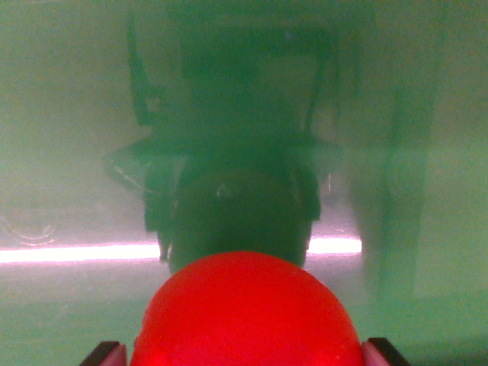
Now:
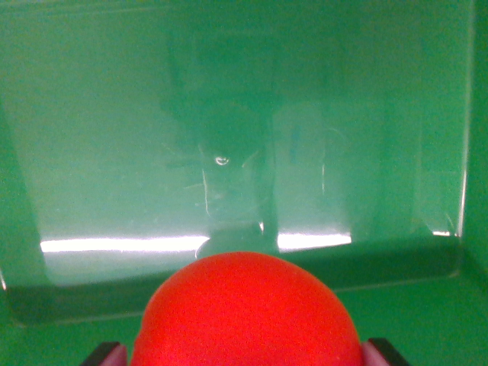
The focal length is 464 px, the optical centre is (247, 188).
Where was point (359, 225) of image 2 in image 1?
[464, 307]
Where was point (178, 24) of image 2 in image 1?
out of view
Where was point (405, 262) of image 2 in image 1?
out of view
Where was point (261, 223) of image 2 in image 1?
hidden
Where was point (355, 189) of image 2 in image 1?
[462, 247]
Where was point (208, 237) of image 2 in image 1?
hidden
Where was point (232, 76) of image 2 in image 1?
[246, 42]
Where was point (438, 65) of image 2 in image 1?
out of view
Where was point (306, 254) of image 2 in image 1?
hidden
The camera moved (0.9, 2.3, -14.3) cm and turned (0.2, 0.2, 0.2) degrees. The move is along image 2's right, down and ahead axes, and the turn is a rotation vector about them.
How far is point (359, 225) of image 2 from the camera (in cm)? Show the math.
Match in image 1: (464, 307)
Lens distortion: small
With the camera's turn undone = (464, 307) rotated by (-0.2, -0.2, -0.2) degrees = (463, 308)
Shift in x = 463 - 359 = 104 px
Pixels from centre = 463 - 247 = 216 px
Depth = (focal length * move right - pixels from centre * move ahead) / shift = (464 * 0.9 - 216 * (-14.3)) / 104 = (417.6 - (-3088.8)) / 104 = 3506.4 / 104 = 33.7 cm
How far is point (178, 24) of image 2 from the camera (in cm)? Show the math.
Match in image 1: out of view, so can't triangulate
Depth ≈ 28.9 cm
